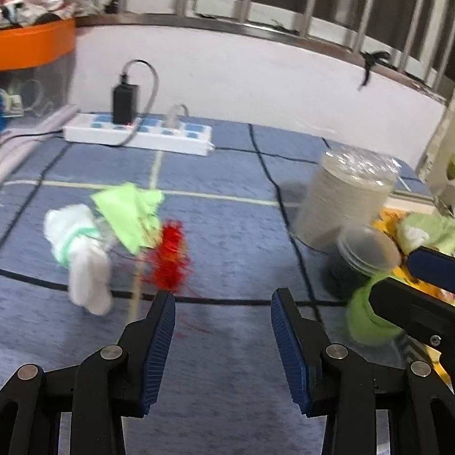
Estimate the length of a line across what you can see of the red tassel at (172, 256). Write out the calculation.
True size ~ 4.2 cm
Edge pixels: (147, 256), (188, 256)
Size in pixels = 188 - 147 = 41 px
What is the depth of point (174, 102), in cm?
63.5
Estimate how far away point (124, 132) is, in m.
0.442
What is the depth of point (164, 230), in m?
0.309
